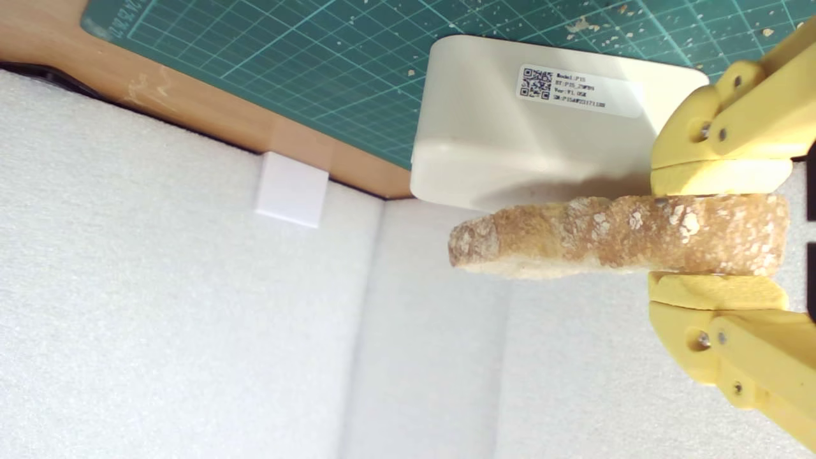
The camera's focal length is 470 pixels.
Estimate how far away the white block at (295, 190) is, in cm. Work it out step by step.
Actual size ~ 7.9 cm
Edges: (260, 181), (324, 198)
Apparent size = sqrt((324 - 260)**2 + (198 - 181)**2) = 66 px
Depth = focal length * actual size / apparent size = 470 * 7.9 / 66 = 56.3 cm
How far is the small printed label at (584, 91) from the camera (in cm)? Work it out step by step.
Actual size ~ 6.2 cm
Edges: (518, 80), (641, 101)
Apparent size = sqrt((641 - 518)**2 + (101 - 80)**2) = 125 px
Depth = focal length * actual size / apparent size = 470 * 6.2 / 125 = 23.3 cm
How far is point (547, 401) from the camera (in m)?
0.409
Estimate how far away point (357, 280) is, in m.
0.626
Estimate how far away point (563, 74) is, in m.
0.240
